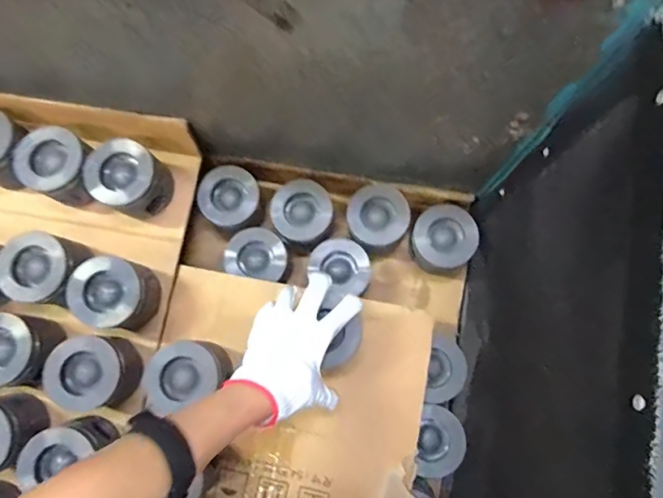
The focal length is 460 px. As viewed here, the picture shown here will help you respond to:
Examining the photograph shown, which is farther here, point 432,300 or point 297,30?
point 432,300

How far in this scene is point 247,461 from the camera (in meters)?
0.61

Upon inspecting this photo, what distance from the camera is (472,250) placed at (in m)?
0.64

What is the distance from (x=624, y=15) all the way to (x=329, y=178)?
0.46 metres

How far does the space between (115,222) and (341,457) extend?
0.45 m

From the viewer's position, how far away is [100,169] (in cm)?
61.1

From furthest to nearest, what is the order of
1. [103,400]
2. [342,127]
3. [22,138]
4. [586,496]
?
1. [342,127]
2. [22,138]
3. [103,400]
4. [586,496]

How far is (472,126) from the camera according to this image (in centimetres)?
49.9

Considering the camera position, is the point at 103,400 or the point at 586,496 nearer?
the point at 586,496

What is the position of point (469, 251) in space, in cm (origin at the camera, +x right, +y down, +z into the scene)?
(19.2, 0.3, 64.6)

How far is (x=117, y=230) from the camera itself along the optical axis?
66.9 centimetres

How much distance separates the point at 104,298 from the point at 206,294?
5.14 inches

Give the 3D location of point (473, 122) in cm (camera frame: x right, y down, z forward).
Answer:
(15.0, -13.4, 49.0)

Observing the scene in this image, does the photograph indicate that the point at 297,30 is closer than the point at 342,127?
Yes

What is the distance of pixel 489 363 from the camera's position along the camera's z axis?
0.69 metres

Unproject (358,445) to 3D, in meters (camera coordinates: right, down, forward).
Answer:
(0.035, 0.255, 0.602)

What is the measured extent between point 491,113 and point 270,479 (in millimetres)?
518

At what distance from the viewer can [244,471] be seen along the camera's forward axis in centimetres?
61.0

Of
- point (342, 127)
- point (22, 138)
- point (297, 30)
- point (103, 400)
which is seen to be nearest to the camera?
point (297, 30)

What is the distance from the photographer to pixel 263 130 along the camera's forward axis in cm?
71.7

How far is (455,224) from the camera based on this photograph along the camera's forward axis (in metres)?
0.65

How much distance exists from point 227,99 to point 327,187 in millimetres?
196

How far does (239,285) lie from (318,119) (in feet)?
0.96
